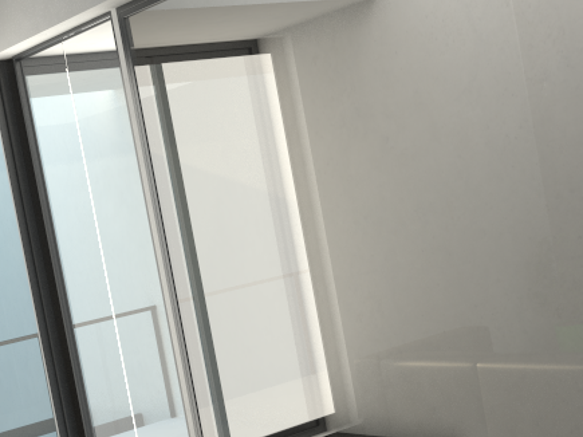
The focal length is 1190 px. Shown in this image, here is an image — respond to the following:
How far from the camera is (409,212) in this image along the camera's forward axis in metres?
4.42

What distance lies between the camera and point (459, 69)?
4099 mm

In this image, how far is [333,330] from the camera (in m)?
4.91

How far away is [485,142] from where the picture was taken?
13.3 feet

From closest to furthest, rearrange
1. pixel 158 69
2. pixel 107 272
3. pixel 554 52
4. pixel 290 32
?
pixel 554 52 → pixel 290 32 → pixel 158 69 → pixel 107 272

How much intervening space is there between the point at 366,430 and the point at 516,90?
165 centimetres

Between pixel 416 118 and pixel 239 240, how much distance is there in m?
1.33

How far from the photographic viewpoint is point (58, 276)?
6901 millimetres

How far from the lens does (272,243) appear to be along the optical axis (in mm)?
5143

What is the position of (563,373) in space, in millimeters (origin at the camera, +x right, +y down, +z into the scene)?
(910, 518, 3937)

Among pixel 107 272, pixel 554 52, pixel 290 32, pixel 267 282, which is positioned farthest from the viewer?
pixel 107 272

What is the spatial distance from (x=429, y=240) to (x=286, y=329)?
105cm

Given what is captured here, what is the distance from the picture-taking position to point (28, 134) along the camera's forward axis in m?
6.87

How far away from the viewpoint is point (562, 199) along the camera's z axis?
3826 millimetres

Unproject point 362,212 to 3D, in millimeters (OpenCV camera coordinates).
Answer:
(278, -23, 4633)

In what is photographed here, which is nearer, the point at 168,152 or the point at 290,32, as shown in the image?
the point at 290,32

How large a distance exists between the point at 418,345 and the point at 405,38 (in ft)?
3.77

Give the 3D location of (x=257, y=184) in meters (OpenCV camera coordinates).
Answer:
(-0.14, -0.15, 5.16)

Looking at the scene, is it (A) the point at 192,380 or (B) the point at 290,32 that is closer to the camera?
(B) the point at 290,32

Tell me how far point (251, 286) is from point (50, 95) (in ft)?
6.48

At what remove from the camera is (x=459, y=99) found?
13.5 feet

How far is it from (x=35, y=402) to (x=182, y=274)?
168 centimetres

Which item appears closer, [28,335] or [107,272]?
[107,272]
